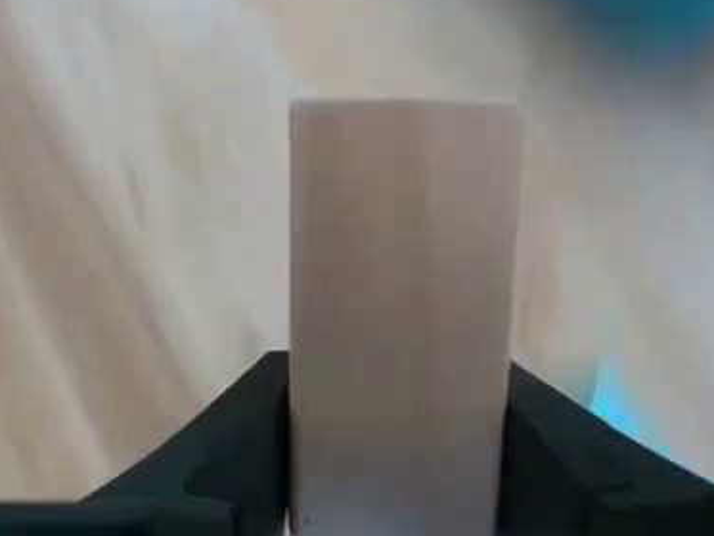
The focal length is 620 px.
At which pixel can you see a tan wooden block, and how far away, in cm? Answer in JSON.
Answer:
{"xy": [402, 318], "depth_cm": 7.9}

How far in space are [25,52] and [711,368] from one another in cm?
29.2

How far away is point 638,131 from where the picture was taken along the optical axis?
0.823 ft

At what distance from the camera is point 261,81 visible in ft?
0.82

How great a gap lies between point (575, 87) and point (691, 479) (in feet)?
0.72

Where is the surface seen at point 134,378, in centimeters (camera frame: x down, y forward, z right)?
(3.9, 21.1, -7.8)

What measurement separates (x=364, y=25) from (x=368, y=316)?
0.699 ft

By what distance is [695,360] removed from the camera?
22.2 cm

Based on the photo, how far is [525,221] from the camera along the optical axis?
237 mm

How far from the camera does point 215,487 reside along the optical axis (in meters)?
0.06

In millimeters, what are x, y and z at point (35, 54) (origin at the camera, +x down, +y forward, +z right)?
(-90, 251, -136)

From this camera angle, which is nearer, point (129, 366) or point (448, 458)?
point (448, 458)

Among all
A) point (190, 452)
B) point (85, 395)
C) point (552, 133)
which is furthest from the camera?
point (552, 133)

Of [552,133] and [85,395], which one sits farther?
[552,133]

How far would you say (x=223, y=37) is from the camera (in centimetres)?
25.8

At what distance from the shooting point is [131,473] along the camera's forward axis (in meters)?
0.06

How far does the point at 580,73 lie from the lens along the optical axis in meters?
0.26

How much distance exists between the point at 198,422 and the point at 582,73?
9.29 inches
